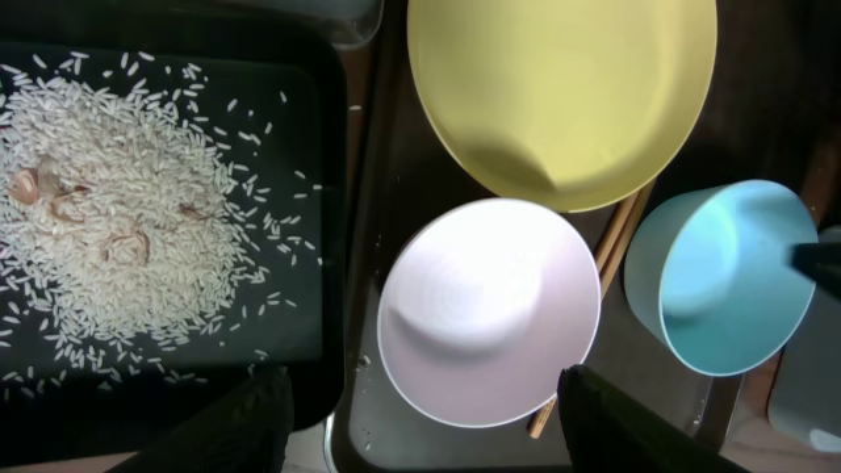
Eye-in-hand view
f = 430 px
Aim at the yellow plate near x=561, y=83 image vertical direction: up
finger-to-light blue bowl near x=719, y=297 gap (mm): 299
the yellow plate left/right from fingers (mm; count right as positive): 81
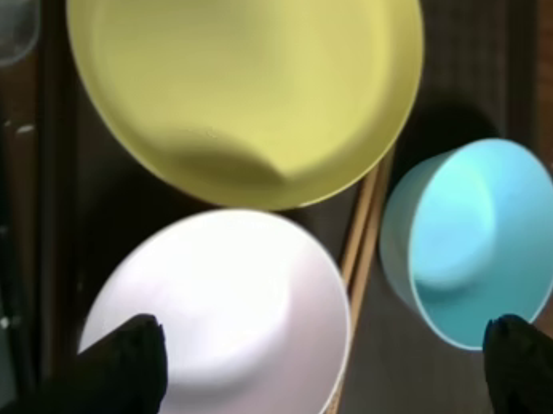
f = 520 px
Aim at the yellow plate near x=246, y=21 image vertical direction: up
finger-to-light blue bowl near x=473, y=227 gap (mm): 276
the yellow plate left/right from fingers (mm; count right as positive): -40
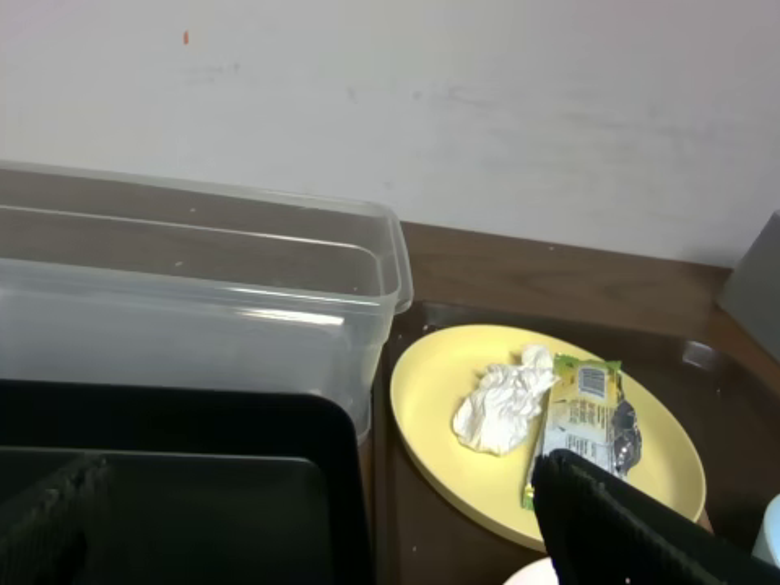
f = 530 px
finger-to-yellow plate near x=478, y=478 gap (mm): 238
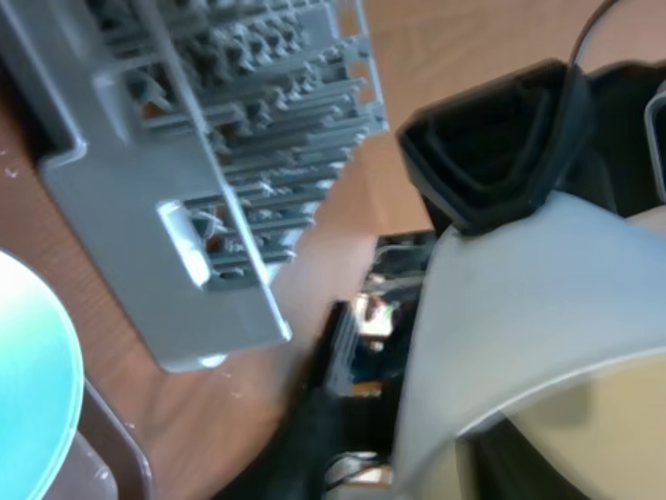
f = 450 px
finger-to-light blue bowl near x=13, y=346 gap (mm): 196
